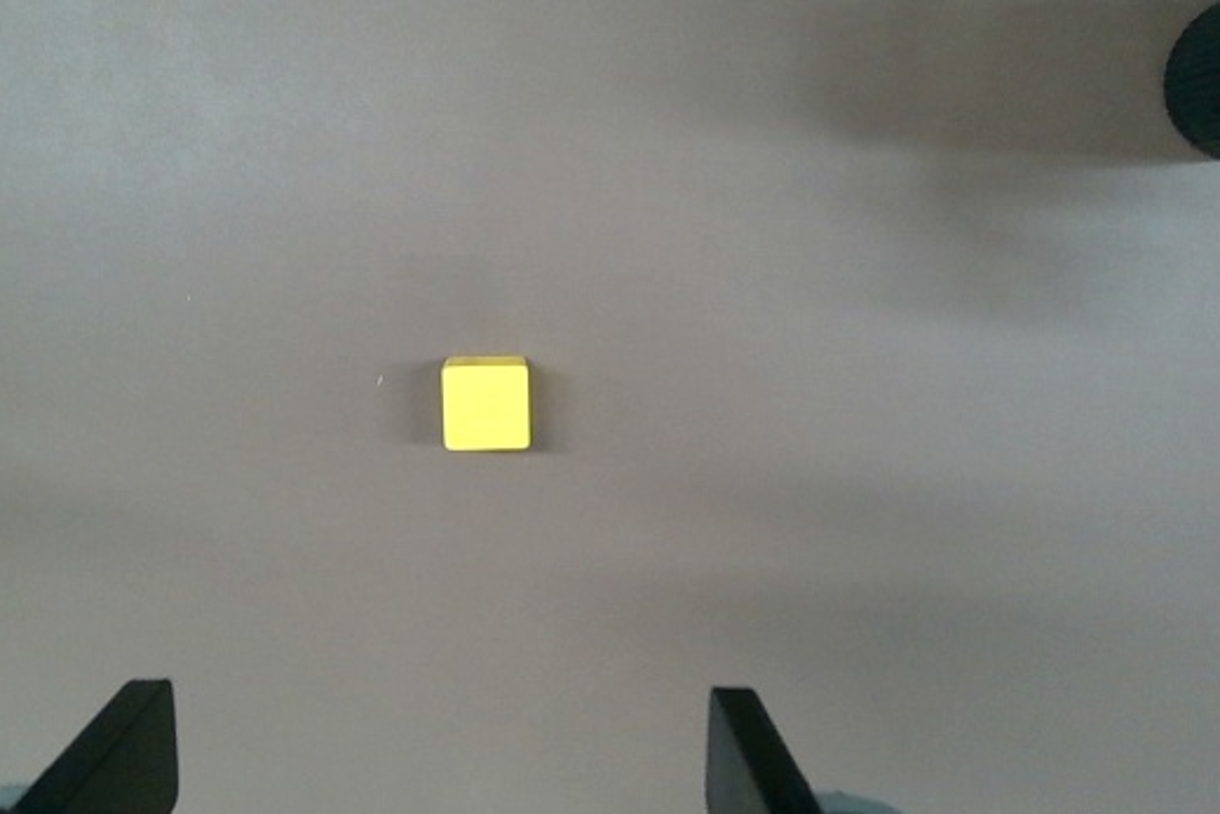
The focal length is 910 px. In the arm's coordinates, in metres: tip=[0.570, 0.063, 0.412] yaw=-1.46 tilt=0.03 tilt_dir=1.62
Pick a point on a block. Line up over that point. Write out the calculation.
Block: at (484, 407)
Spot straight below the gripper: (504, 409)
Error right in the image: about -0.012 m
Error up in the image: about 0.001 m
Image right, in the arm's axes = (cos(yaw), sin(yaw)) = (cos(-1.46), sin(-1.46)) = (0.111, -0.994)
Image up, in the arm's axes = (-sin(yaw), cos(yaw)) = (0.994, 0.111)
Move = error right * image right + error up * image up = -0.012 * (0.111, -0.994) + 0.001 * (0.994, 0.111) = (0.000, 0.012) m
Target = tip + move = (0.570, 0.063) + (0.000, 0.012) = (0.570, 0.075) m
Length of the move = sqrt(0.000^2 + 0.012^2) = 0.012 m
Lined up before moving (within 0.02 m)? 0.012 < 0.02, so yes
